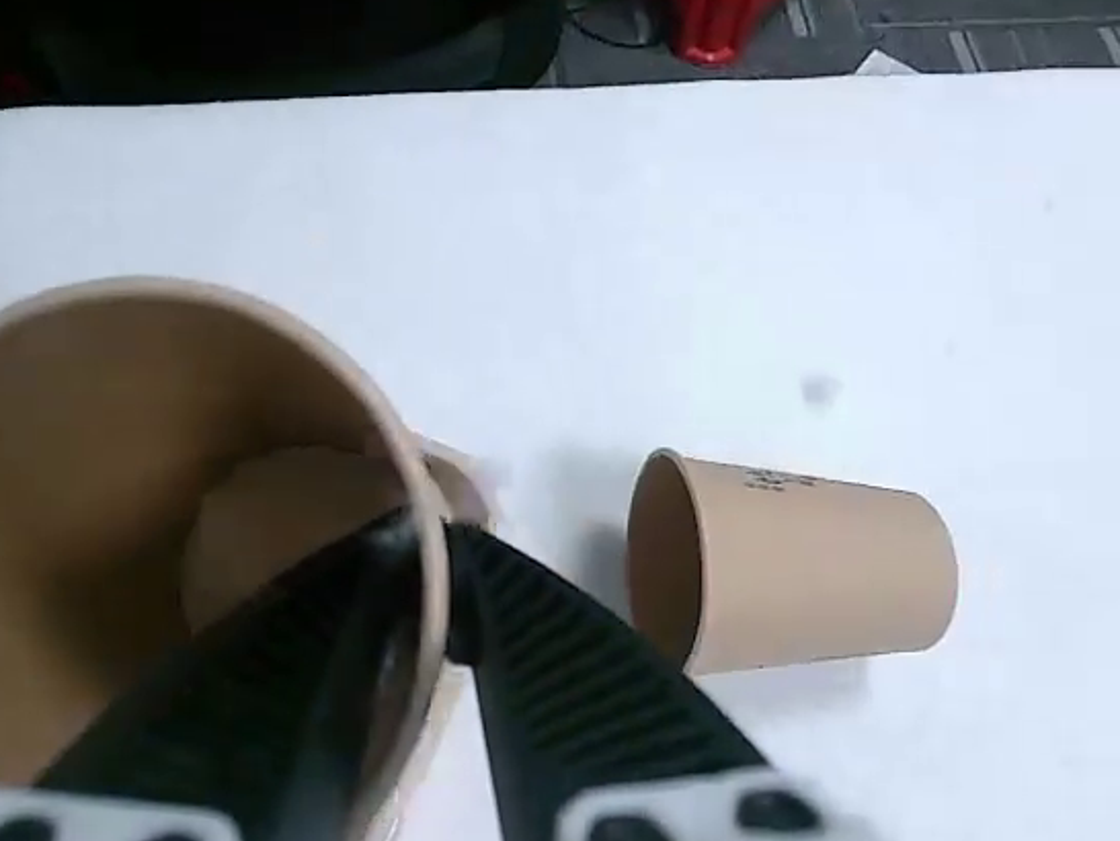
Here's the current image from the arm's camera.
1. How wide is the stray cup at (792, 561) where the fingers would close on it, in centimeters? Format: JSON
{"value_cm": 5.8}
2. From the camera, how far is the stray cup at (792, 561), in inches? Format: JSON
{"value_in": 10.4}
